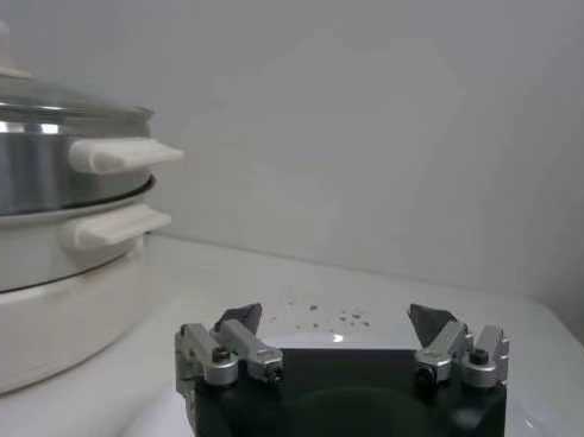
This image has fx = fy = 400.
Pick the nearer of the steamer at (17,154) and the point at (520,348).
steamer at (17,154)

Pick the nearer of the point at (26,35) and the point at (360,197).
point at (360,197)

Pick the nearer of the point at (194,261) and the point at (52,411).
point at (52,411)

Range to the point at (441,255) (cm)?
57.5

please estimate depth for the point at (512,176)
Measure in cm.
52.4

